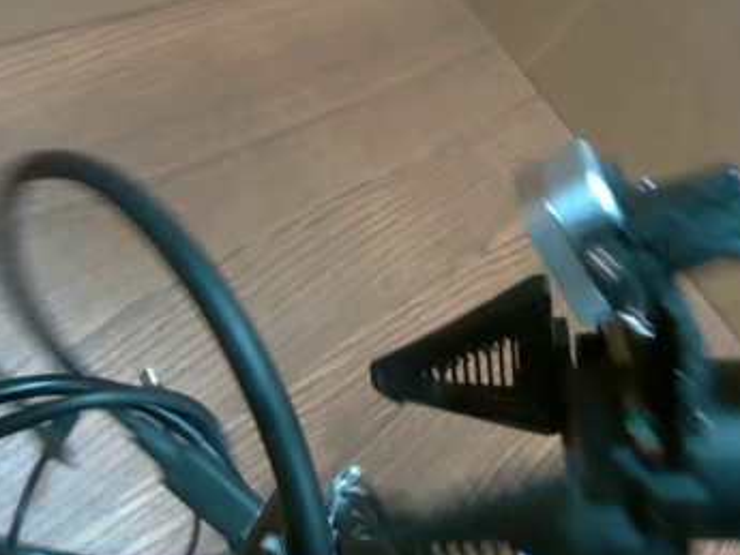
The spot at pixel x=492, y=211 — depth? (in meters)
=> 0.773 meters.
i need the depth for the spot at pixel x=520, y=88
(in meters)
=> 0.901 meters.
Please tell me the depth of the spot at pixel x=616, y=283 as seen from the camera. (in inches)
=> 7.5 inches.
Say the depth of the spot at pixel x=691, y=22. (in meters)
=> 0.768 meters.
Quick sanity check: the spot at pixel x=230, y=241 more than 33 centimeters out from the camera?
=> Yes.
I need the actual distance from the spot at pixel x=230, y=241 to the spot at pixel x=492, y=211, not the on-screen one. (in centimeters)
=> 31.0 centimeters.
